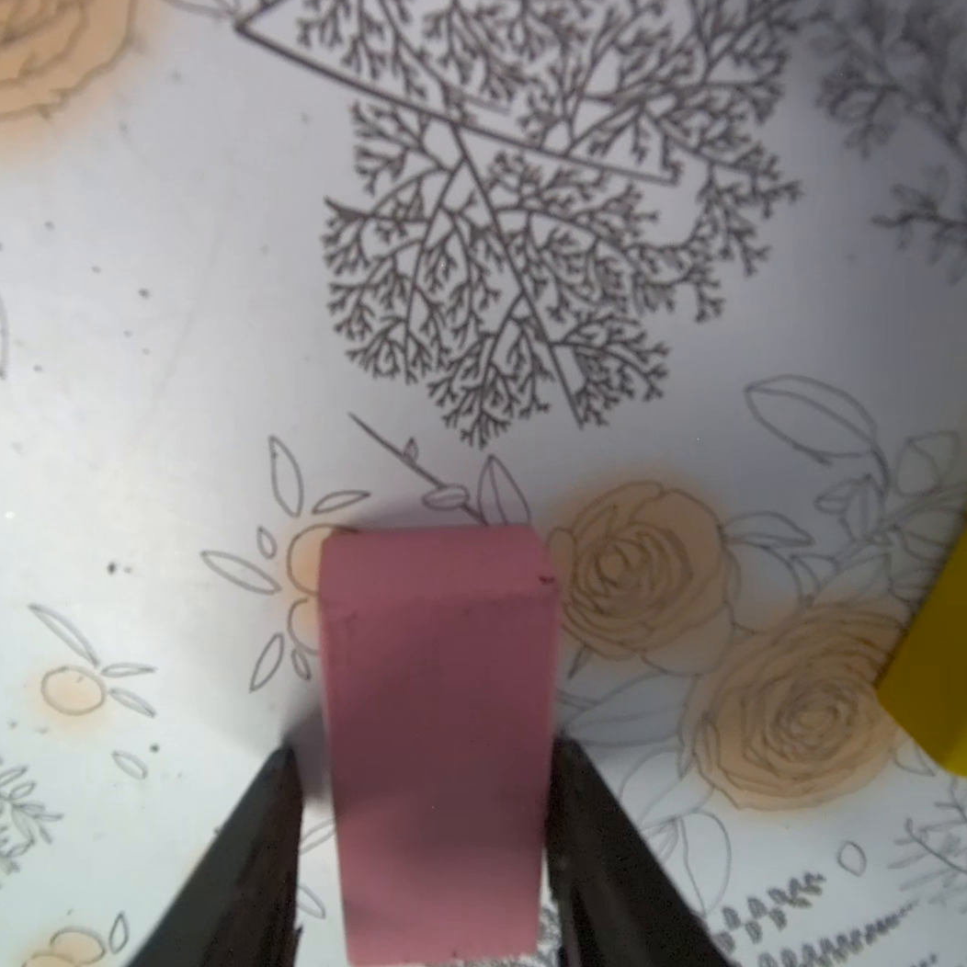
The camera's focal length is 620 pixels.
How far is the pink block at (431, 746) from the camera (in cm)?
7.8
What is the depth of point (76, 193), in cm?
6.8
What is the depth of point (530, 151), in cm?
7.0
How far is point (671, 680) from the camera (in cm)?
9.7
